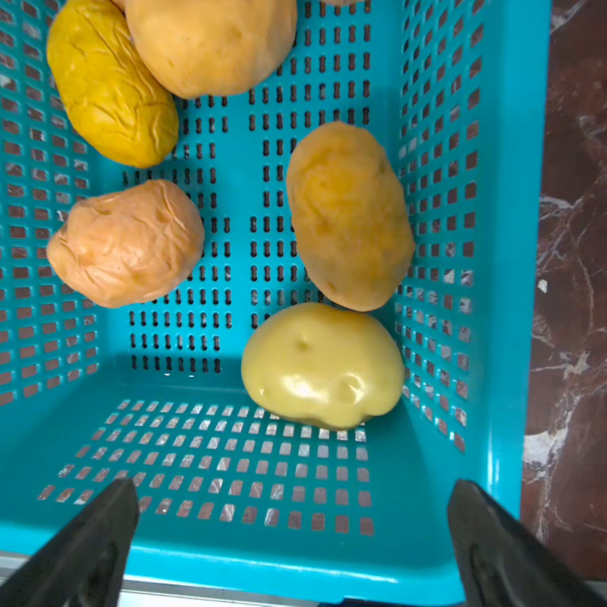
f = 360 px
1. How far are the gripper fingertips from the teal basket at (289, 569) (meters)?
0.076 meters
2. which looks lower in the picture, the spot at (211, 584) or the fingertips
the spot at (211, 584)
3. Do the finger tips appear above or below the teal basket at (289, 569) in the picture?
above
